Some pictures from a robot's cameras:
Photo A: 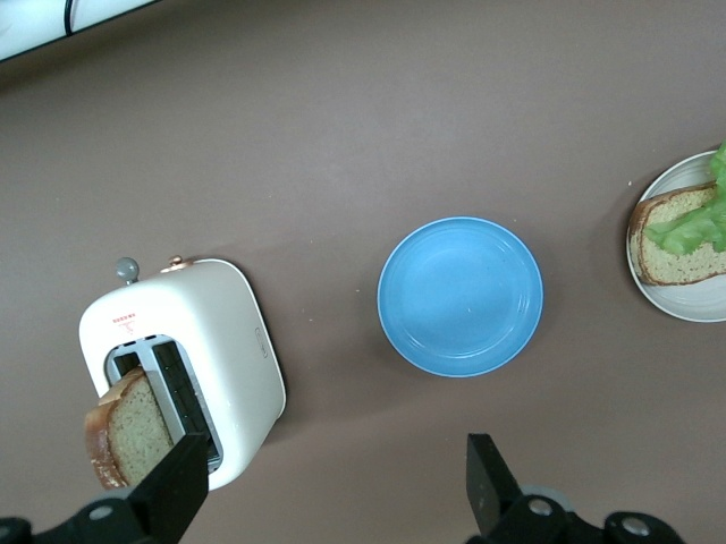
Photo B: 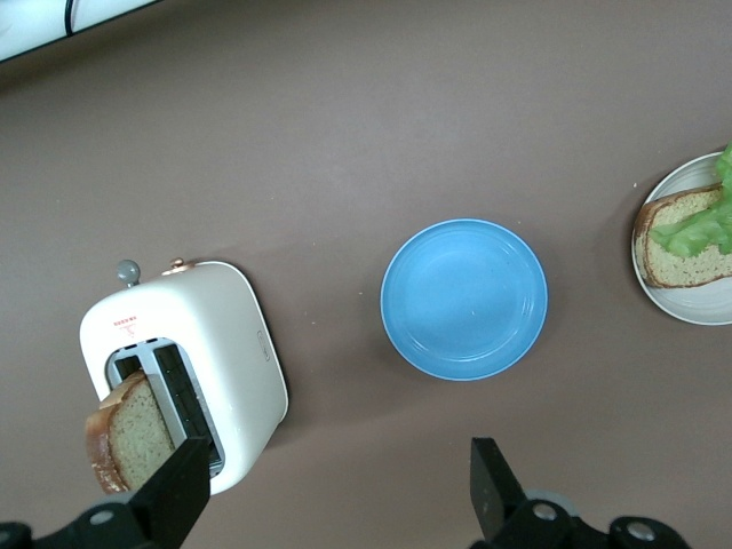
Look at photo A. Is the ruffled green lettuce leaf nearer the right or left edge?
Right.
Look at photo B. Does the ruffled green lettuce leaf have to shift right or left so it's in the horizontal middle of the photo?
Left.
